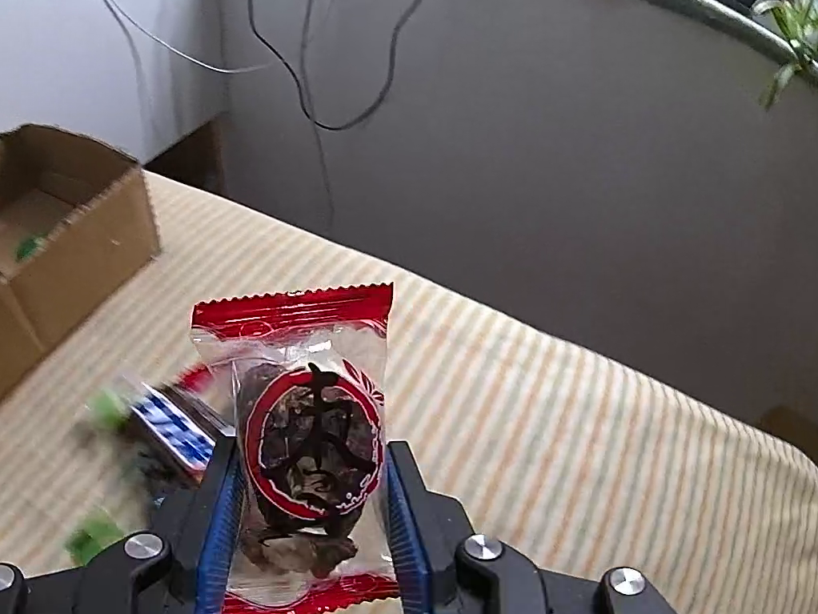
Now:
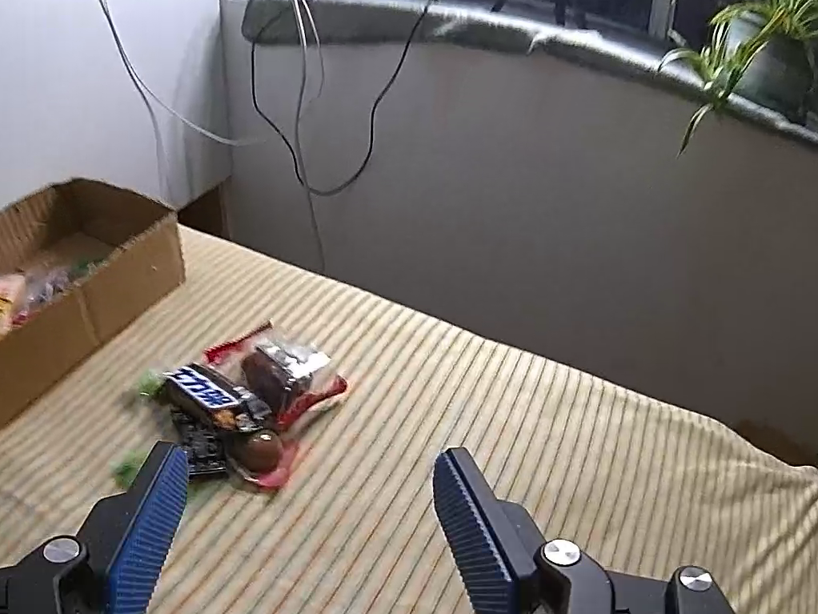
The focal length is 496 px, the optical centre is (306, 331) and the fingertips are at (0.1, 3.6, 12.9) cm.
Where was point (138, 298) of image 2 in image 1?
[95, 284]
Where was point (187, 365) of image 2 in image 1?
[159, 387]
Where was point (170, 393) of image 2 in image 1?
[138, 430]
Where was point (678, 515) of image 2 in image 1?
[759, 576]
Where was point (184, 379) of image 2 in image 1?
[153, 414]
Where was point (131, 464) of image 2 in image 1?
[90, 531]
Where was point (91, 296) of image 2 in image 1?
[26, 293]
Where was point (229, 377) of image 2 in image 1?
[213, 408]
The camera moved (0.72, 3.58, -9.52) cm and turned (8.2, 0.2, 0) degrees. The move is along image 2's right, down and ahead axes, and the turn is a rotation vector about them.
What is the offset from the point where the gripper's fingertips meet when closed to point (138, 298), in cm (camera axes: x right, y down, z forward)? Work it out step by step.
Same point in image 1: (95, 284)
Lens distortion: small
Corrected for the turn = (95, 284) rotated by (-8.2, -0.2, 0) degrees = (94, 355)
Parallax in y = 355 - 298 = 57 px
Pixels from centre = 355 - 331 = 24 px
Depth = (focal length * move down - pixels from centre * move ahead) / parallax = (496 * 3.58 - 24 * (-9.52)) / 57 = (1775.68 - (-228.48)) / 57 = 2004.16 / 57 = 35.2 cm
Right of the camera: about -12.5 cm
Down from the camera: about -2.5 cm
From the fingertips = (right, down, depth) - fingertips = (-12.5, -2.5, 35.2) - (0.1, 3.6, 12.9) = (-12.6, -6.1, 22.3) cm
Between the fingers? no
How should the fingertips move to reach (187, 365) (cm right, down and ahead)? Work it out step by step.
Same point in image 1: (159, 387)
Lens distortion: small
Corrected for the turn = (159, 387) rotated by (-8.2, -0.2, 0) degrees = (153, 461)
Parallax in y = 461 - 365 = 96 px
Pixels from centre = 461 - 331 = 130 px
Depth = (focal length * move down - pixels from centre * move ahead) / parallax = (496 * 3.58 - 130 * (-9.52)) / 96 = (1775.68 - (-1237.6)) / 96 = 3013.28 / 96 = 31.4 cm
Right of the camera = (x - centre x) * depth / focal length = (187 - 306) * 31.4 / 496 = -7.5 cm
Down from the camera = (y - centre y) * depth / focal length = (365 - 331) * 31.4 / 496 = 2.2 cm
From the fingertips = (right, down, depth) - fingertips = (-7.5, 2.2, 31.4) - (0.1, 3.6, 12.9) = (-7.6, -1.4, 18.5) cm
Between the fingers? no
